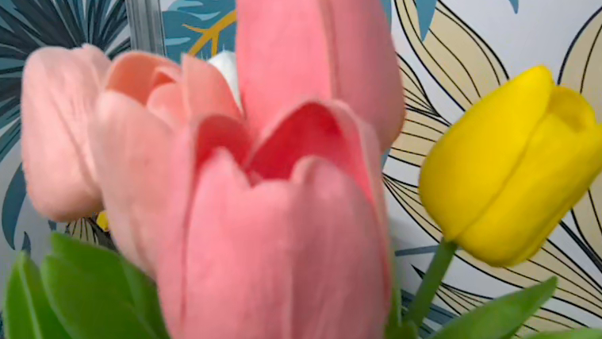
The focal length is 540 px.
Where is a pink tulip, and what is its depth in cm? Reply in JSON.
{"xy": [316, 33], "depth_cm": 8.8}
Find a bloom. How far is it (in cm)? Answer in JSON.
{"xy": [516, 162], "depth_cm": 11.9}
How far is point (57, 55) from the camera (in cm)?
13.7
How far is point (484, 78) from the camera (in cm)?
46.2
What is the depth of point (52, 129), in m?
0.128
